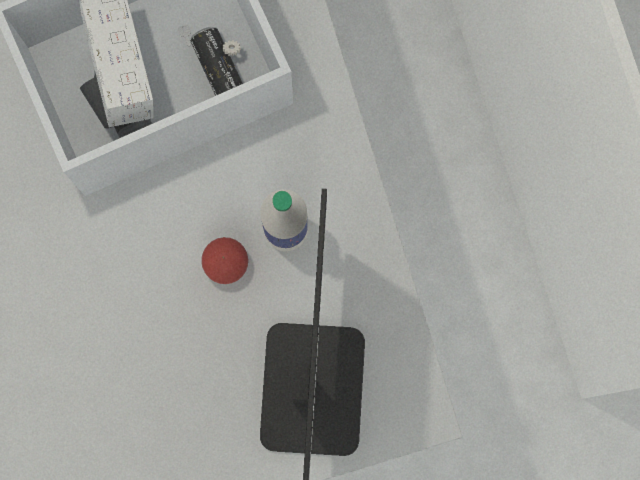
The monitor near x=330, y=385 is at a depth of 245 centimeters.
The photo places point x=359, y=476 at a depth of 311 centimeters.
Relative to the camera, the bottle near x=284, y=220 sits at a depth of 227 centimeters.
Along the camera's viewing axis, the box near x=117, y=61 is 233 centimeters out.
